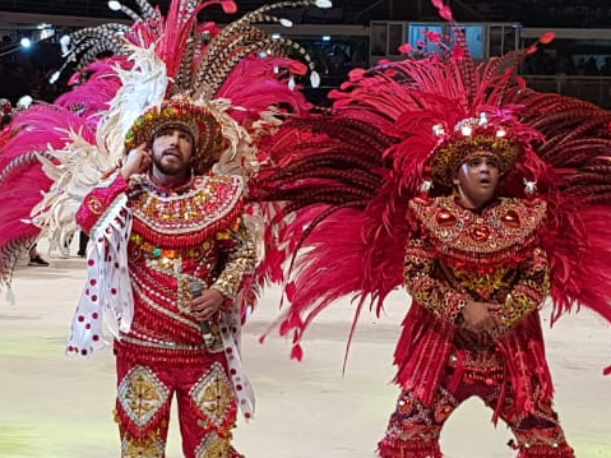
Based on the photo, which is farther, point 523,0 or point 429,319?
point 523,0

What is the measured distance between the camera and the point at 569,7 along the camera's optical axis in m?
33.2

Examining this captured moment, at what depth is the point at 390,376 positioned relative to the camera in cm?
869

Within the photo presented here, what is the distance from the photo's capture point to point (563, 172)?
515 cm

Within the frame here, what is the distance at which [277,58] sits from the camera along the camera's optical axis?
5.42 metres

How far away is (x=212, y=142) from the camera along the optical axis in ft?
15.8

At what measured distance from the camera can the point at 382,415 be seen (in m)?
7.47

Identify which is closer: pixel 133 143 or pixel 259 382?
pixel 133 143

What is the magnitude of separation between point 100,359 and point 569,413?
295 cm

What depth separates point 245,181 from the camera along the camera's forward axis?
486 centimetres

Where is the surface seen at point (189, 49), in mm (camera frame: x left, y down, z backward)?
(402, -623, -5046)

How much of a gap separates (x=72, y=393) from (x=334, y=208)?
10.3ft

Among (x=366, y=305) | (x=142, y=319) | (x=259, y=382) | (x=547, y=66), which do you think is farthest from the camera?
(x=547, y=66)

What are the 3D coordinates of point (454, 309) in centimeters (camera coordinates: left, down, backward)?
(-48, 26, -480)

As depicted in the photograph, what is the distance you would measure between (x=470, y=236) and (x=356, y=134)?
0.58 meters

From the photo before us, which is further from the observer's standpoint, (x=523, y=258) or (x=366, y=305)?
(x=366, y=305)

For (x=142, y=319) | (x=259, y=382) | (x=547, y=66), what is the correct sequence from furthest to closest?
(x=547, y=66), (x=259, y=382), (x=142, y=319)

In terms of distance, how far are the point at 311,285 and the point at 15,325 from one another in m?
5.60

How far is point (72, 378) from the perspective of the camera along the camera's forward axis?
27.1 ft

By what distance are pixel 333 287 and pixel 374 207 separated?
0.34m

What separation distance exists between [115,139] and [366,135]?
873mm

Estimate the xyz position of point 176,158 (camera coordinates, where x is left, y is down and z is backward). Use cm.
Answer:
(41, -23, -467)

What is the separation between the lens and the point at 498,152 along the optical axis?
4.85 metres
